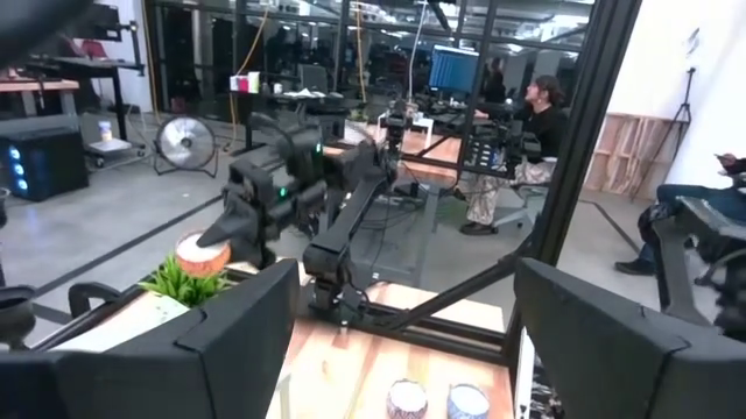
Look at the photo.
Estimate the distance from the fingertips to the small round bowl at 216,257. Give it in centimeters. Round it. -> Distance is 43 centimeters.
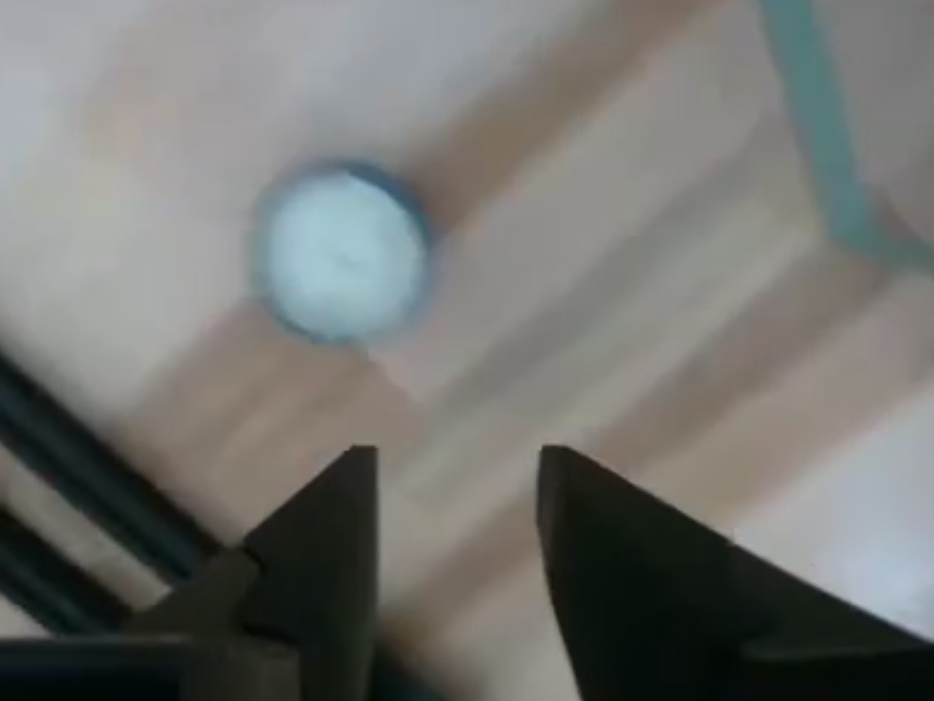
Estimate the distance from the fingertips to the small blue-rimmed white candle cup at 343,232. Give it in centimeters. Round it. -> Distance is 19 centimeters.
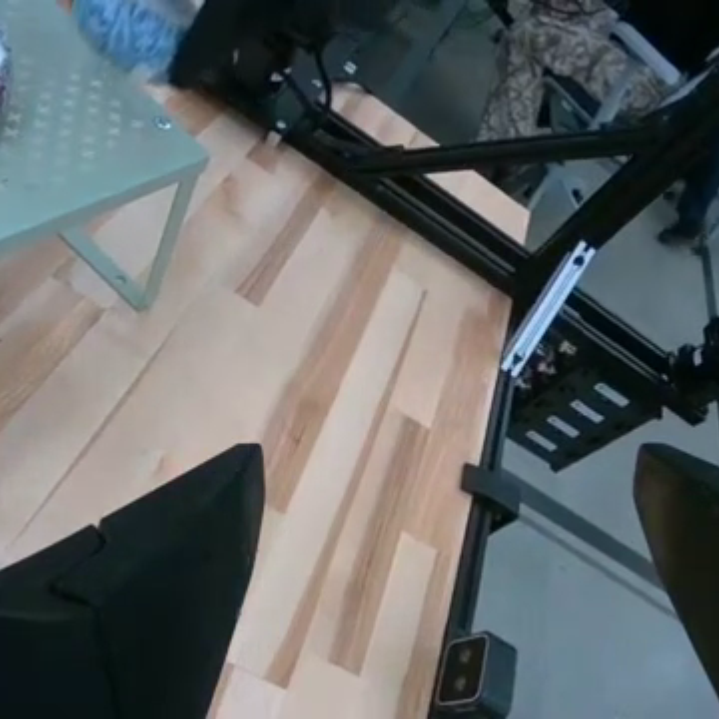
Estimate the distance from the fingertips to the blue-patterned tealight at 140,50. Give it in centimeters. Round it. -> Distance is 34 centimeters.
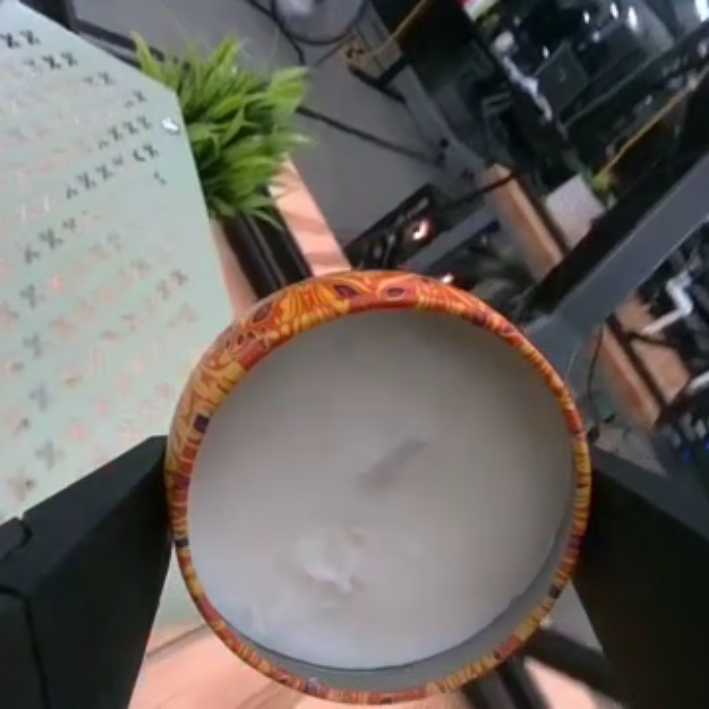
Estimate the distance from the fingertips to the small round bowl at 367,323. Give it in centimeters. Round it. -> Distance is 3 centimeters.
